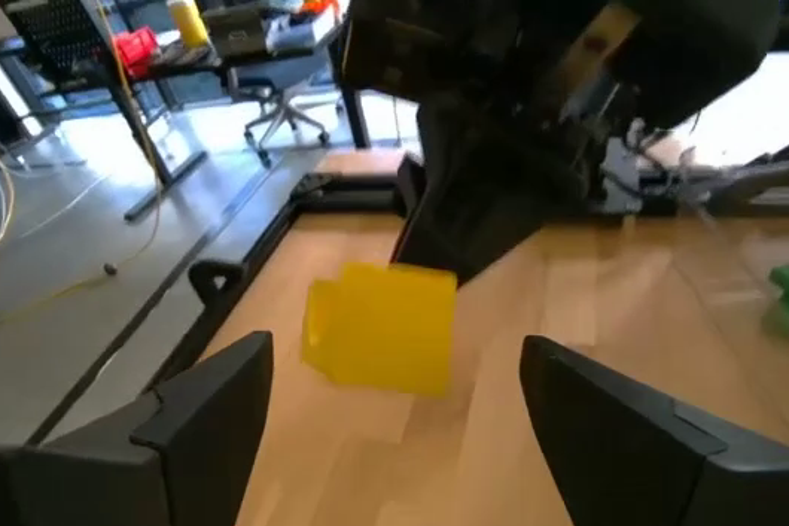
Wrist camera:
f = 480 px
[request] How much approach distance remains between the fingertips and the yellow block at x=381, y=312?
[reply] 0.018 metres
